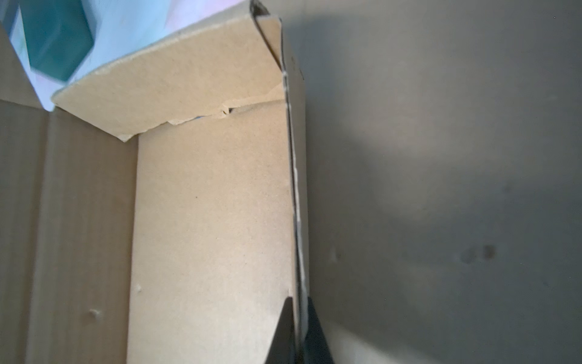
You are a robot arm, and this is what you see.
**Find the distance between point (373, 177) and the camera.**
Roughly 12 cm from the viewpoint.

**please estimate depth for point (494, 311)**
Somewhere near 9 cm.

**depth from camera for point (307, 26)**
Estimated at 14 cm.

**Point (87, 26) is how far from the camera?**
Point (87, 26) sits about 25 cm away.

